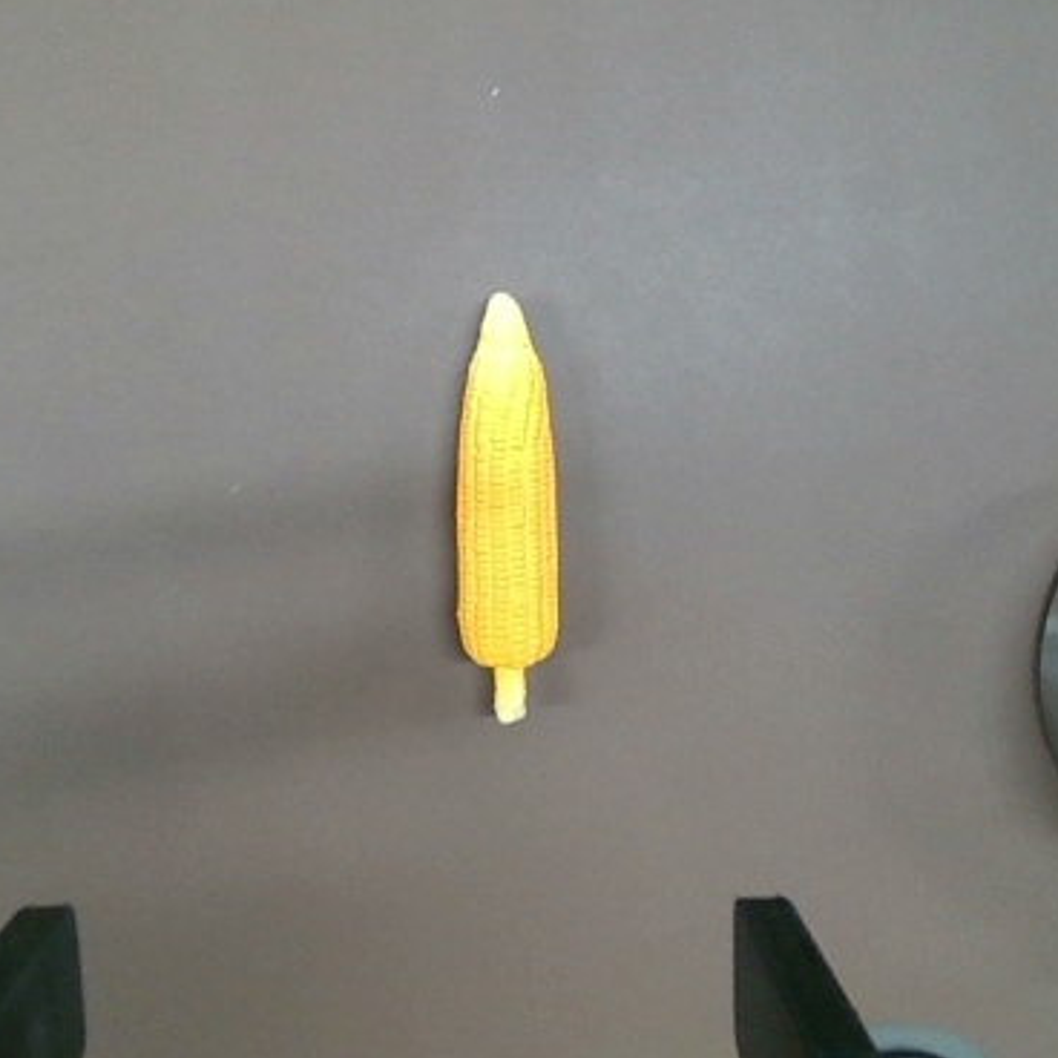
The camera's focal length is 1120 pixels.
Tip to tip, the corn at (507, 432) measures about twenty-one centimetres.
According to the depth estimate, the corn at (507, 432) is fifty-three centimetres from the camera.
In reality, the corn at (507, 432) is five centimetres wide.
